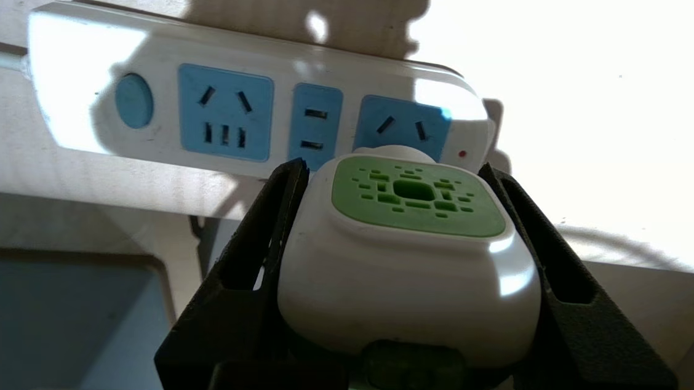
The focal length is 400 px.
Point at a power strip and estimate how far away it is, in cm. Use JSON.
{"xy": [239, 113], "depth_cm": 13.3}
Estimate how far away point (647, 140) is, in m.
0.154
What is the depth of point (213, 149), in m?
0.140
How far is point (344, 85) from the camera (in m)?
0.129
